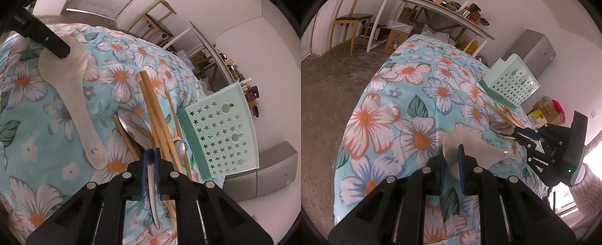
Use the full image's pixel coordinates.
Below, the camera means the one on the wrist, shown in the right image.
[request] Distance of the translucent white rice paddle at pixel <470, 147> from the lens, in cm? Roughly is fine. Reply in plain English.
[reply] Along the camera's viewing axis, the translucent white rice paddle at pixel <470, 147> is 14 cm out.
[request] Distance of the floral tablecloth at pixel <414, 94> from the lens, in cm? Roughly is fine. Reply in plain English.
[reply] Along the camera's viewing axis, the floral tablecloth at pixel <414, 94> is 14 cm out.
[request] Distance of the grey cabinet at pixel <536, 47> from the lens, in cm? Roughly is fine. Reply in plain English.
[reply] Along the camera's viewing axis, the grey cabinet at pixel <536, 47> is 133 cm out.
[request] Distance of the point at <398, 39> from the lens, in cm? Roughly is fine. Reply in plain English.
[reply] Along the camera's viewing axis, the point at <398, 39> is 95 cm out.
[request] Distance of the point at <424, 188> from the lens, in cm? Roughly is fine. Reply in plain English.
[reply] Along the camera's viewing axis, the point at <424, 188> is 6 cm out.
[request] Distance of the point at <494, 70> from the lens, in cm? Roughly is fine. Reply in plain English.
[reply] Along the camera's viewing axis, the point at <494, 70> is 28 cm out.
